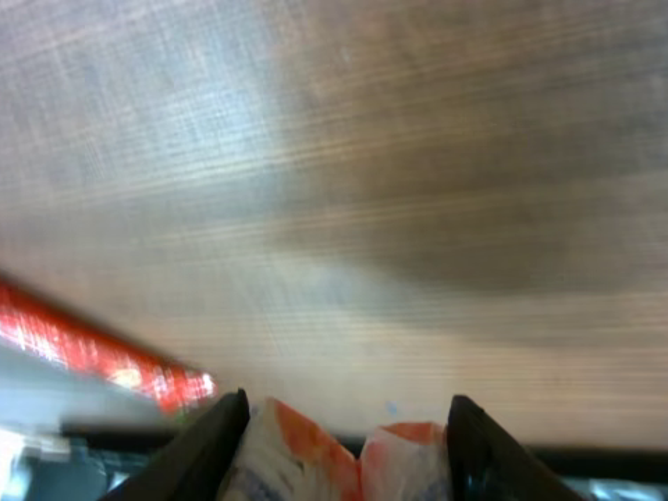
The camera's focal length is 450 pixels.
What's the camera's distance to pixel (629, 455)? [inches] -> Estimated at 10.6in.
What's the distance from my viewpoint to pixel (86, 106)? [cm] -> Looks like 7.9cm.
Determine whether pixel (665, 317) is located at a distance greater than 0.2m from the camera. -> no
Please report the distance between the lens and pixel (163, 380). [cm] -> 21.1cm or so.
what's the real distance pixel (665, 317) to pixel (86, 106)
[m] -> Somewhere around 0.145m.
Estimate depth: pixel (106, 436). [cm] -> Pixel (106, 436) sits about 43.2cm away.
